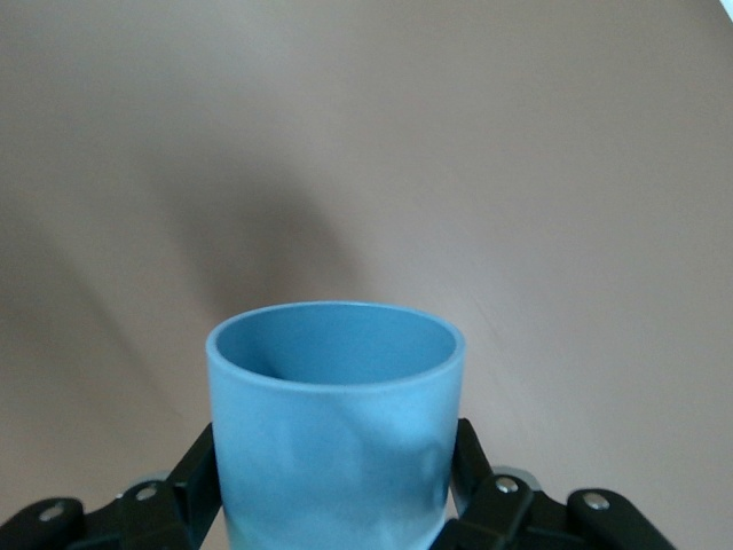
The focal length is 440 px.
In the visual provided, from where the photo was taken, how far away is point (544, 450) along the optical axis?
0.342m

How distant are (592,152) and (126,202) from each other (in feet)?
1.141

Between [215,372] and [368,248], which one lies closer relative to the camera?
[215,372]

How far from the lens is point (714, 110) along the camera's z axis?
329 millimetres

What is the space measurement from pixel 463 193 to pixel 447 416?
223 mm

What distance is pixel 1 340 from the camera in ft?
1.074

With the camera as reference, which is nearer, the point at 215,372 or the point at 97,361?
the point at 215,372

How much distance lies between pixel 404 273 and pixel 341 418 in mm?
223

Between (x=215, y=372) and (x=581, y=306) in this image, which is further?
(x=581, y=306)

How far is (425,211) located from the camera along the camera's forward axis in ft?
1.080

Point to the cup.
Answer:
(336,425)

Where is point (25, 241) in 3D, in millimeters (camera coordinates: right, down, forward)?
(-253, -26, 324)

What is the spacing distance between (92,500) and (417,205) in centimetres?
33.3

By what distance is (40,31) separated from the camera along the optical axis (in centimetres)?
31.5

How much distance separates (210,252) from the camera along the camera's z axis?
327 millimetres

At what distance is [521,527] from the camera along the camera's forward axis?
0.095m

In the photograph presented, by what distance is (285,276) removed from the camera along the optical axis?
329 mm

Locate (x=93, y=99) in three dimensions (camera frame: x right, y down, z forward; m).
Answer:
(-0.201, -0.129, 0.319)
